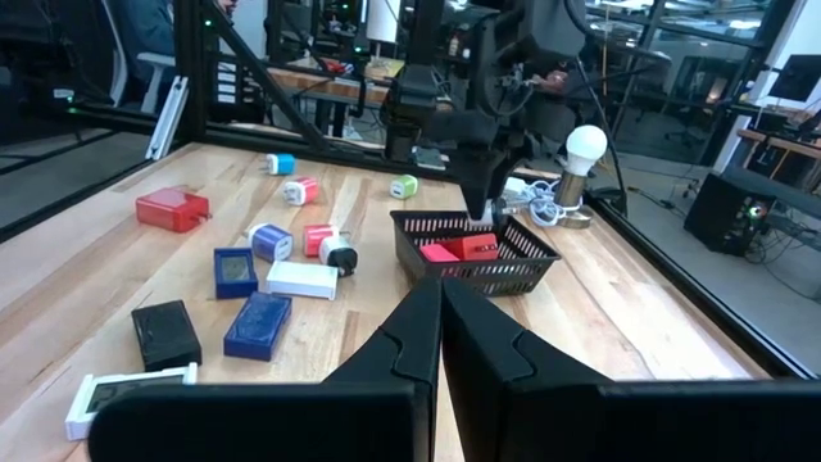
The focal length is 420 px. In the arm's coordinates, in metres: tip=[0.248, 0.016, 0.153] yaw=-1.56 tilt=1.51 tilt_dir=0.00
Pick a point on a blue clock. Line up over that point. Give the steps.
Blue clock: pixel (235, 276)
Spot straight below the gripper: below the picture
Gap right in the picture ≈ -0.149 m
Gap up in the picture ≈ 0.231 m
Picture right, in the arm's axes = (cos(yaw), sin(yaw)) = (cos(-1.56), sin(-1.56)) = (0.011, -1.000)
Picture up, in the arm's axes = (-sin(yaw), cos(yaw)) = (1.000, 0.011)
Move = gap right · picture right + gap up · picture up = -0.149 · (0.011, -1.000) + 0.231 · (1.000, 0.011) = (0.229, 0.152) m
New position = tip + move = (0.248, 0.016) + (0.229, 0.152) = (0.477, 0.168) m
Length of the move = √(0.229² + 0.152²) = 0.275 m
Lined up to begin with (within 0.02 m)? 0.275 ≥ 0.02, so no
